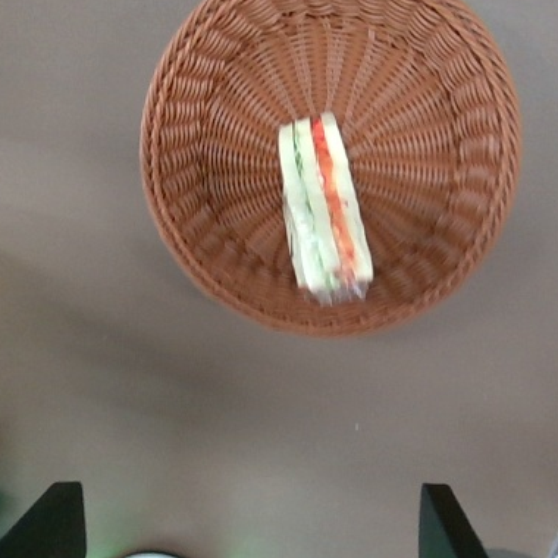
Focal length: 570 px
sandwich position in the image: 326,212
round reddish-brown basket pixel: 203,229
